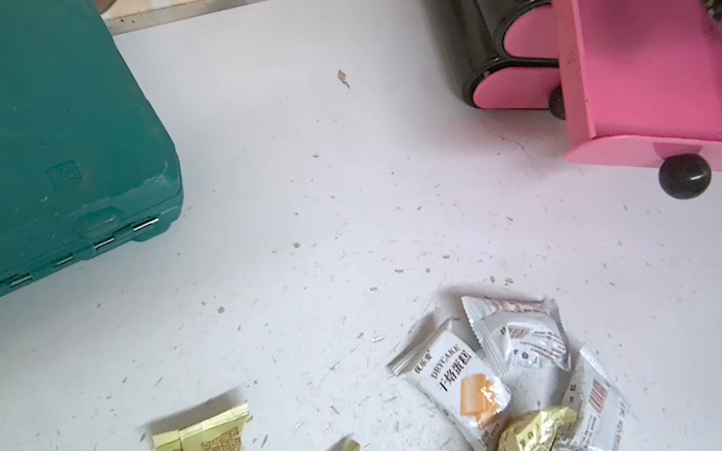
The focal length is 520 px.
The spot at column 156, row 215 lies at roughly 13.0 inches from the camera.
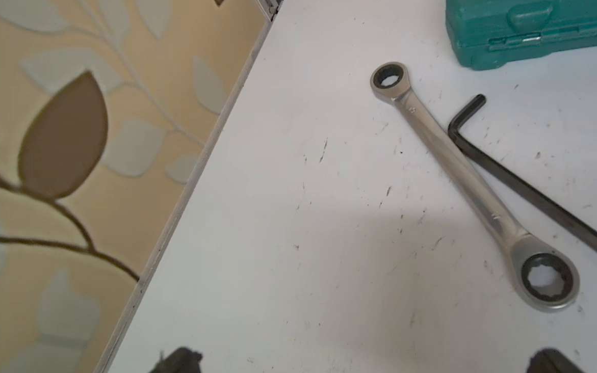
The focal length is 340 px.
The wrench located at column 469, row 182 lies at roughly 8.6 inches from the camera.
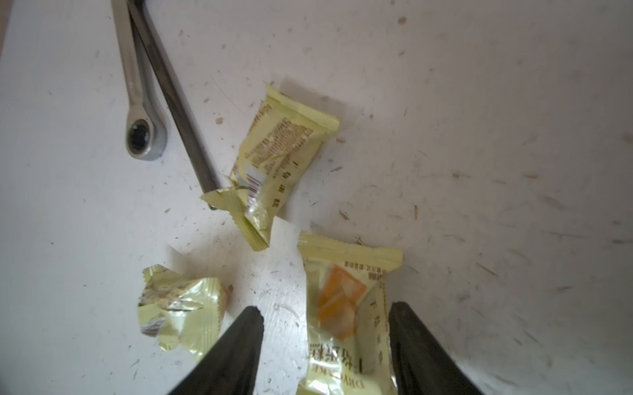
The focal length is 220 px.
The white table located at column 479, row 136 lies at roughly 4.2 inches from the camera.
